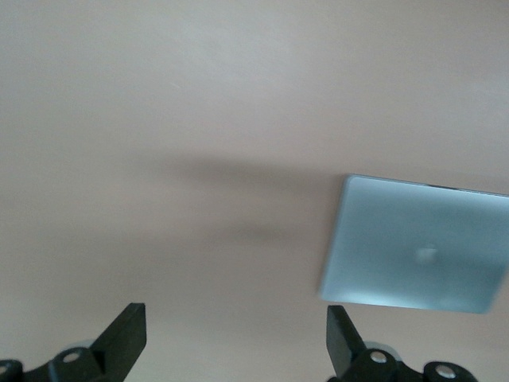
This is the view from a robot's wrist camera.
For the fingers to line up with the laptop, the hand should shift 10.3 inches right.
Looking through the camera, the laptop is about 18.9 inches away.
